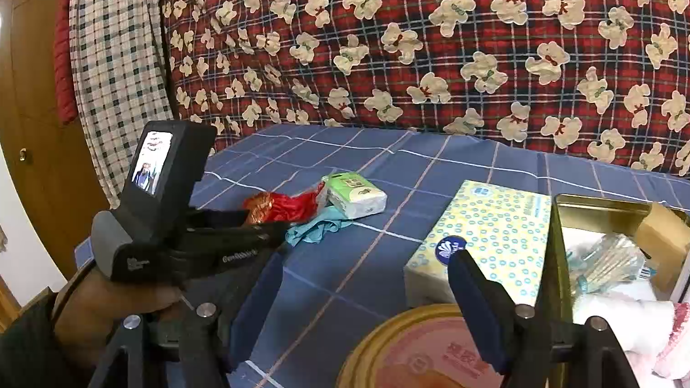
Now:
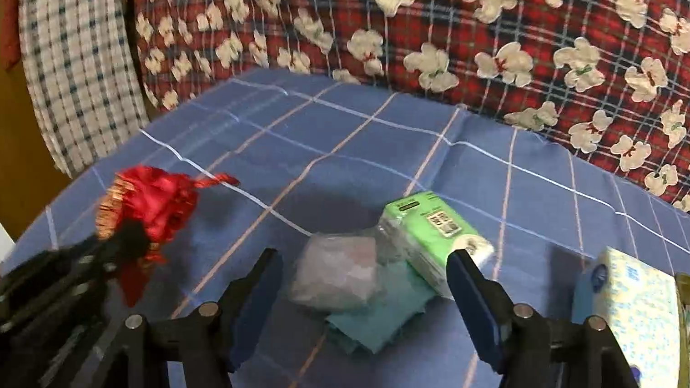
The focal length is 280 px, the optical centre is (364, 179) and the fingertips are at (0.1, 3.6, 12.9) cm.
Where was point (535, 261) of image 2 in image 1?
[431, 208]
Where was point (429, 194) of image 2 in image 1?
[353, 173]
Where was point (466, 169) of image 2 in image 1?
[397, 164]
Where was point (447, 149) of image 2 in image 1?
[388, 156]
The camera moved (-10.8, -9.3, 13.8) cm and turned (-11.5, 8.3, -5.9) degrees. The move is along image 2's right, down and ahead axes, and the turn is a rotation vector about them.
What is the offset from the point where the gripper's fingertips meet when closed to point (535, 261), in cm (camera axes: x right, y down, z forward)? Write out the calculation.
Match in image 1: (431, 208)
Lens distortion: too large to triangulate
Depth by eye ≈ 19.0 cm
Right of the camera ≈ 13.9 cm
Down from the camera ≈ 6.7 cm
From the fingertips = (right, down, depth) - fingertips = (13.9, 6.7, 19.0) - (0.1, 3.6, 12.9) = (13.8, 3.1, 6.1) cm
Would the fingertips close on that exact spot? no
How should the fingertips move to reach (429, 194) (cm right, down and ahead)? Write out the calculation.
Match in image 1: (353, 173)
Lens distortion: small
With the camera's turn undone = (353, 173) rotated by (11.5, -8.3, 5.9) degrees = (315, 112)
Disparity in x = 315 - 429 = -114 px
Pixels from centre = 315 - 364 = -49 px
Depth = (focal length · move right - pixels from centre · move ahead) / disparity = (280 · (-10.8) - (-49) · 13.8) / (-114) = (-3024 - (-676.2)) / (-114) = -2347.8 / (-114) = 20.6 cm
Right of the camera = (x - centre x) · depth / focal length = (429 - 364) · 20.6 / 280 = 4.8 cm
Down from the camera = (y - centre y) · depth / focal length = (194 - 179) · 20.6 / 280 = 1.1 cm
From the fingertips = (right, down, depth) - fingertips = (4.8, 1.1, 20.6) - (0.1, 3.6, 12.9) = (4.7, -2.5, 7.7) cm
Would the fingertips close on that exact spot? no
